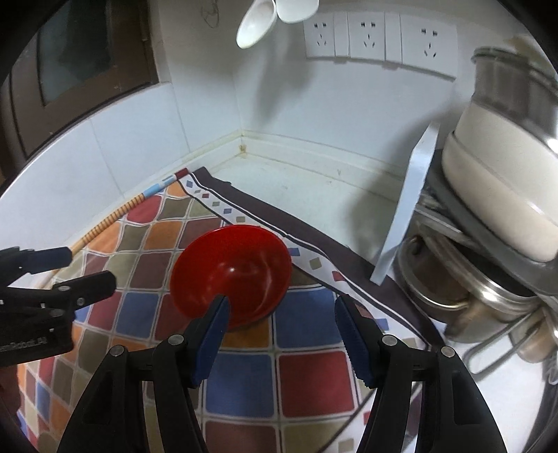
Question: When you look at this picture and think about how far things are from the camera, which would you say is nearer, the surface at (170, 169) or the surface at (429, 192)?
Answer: The surface at (429, 192)

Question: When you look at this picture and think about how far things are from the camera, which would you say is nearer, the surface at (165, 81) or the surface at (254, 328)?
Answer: The surface at (254, 328)

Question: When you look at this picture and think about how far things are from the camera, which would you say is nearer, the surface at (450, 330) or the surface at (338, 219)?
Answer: The surface at (450, 330)

